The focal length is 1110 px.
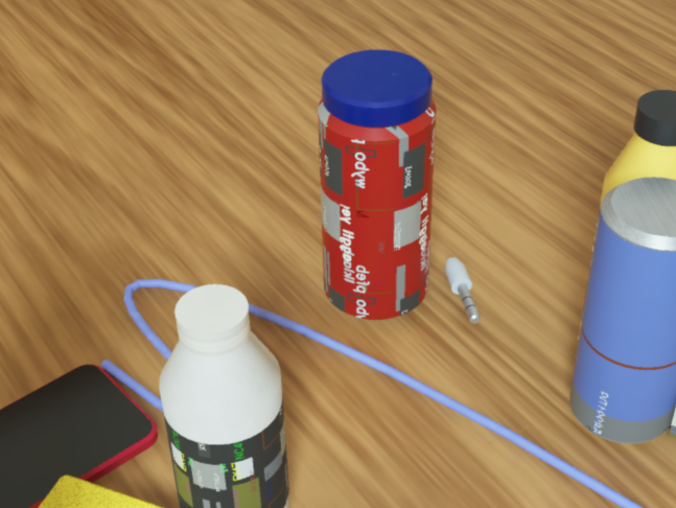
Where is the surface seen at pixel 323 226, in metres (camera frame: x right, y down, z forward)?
(-0.008, -0.015, 0.620)

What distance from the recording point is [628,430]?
55.7 cm

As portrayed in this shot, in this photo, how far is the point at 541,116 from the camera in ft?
2.65

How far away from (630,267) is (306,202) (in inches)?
11.14

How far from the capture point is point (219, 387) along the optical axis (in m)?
0.46

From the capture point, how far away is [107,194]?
0.74 m

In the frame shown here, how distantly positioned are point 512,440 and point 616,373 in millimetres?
67

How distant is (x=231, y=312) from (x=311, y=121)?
37.4 centimetres

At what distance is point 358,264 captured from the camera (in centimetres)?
61.1

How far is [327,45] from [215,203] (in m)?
0.22

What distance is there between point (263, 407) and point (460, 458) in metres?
0.14

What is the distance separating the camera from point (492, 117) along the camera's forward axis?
2.649 feet

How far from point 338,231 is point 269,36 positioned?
35.1 centimetres

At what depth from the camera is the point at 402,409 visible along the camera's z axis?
1.934 ft

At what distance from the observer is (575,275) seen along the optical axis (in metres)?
0.67

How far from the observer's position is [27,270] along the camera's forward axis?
68.4 cm

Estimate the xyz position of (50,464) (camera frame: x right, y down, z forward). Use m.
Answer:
(-0.144, 0.105, 0.553)

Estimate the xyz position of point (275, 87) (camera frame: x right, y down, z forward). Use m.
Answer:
(-0.048, -0.127, 0.846)
